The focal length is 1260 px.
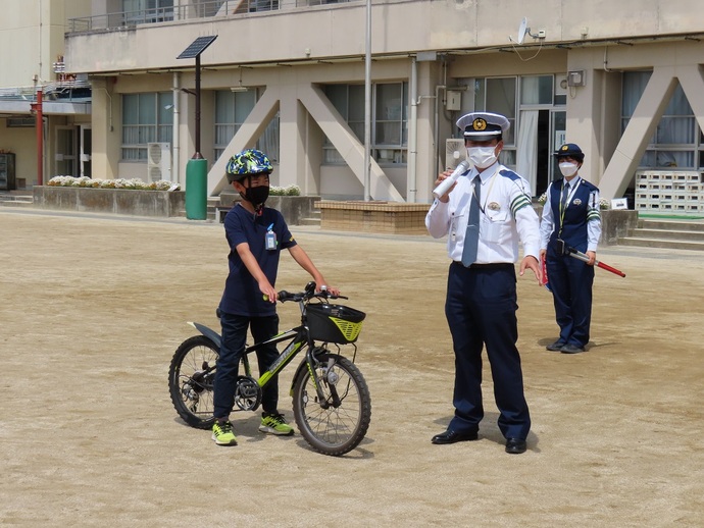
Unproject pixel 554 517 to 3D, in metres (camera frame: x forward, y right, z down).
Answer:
(5.95, 0.95, 1.19)

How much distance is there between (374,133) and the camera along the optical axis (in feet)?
116

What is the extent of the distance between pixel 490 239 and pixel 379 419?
1.56 metres

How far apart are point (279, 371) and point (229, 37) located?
30.4 m

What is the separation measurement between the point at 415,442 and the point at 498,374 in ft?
2.12

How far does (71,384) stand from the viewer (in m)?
9.21

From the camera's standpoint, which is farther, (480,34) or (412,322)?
(480,34)

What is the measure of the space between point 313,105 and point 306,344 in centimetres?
2875

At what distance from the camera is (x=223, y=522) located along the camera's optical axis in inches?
228

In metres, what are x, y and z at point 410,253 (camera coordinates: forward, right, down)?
(22.25, 1.03, -0.19)

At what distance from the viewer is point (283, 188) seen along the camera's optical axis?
3262cm

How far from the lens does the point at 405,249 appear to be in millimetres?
23234

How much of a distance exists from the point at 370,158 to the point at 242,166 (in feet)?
86.5

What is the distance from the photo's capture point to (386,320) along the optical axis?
13.2 meters

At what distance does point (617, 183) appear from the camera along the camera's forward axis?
94.5ft

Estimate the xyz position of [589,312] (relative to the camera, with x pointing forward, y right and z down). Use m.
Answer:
(11.37, 2.13, 0.44)

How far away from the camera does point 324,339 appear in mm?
7090

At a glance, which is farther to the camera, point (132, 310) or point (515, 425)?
point (132, 310)

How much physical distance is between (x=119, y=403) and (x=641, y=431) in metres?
3.46

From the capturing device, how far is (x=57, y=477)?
6578mm

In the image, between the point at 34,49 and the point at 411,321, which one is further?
the point at 34,49

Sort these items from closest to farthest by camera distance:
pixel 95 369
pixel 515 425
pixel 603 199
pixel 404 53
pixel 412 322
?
pixel 515 425 < pixel 95 369 < pixel 412 322 < pixel 603 199 < pixel 404 53

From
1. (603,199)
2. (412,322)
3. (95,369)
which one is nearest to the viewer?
(95,369)
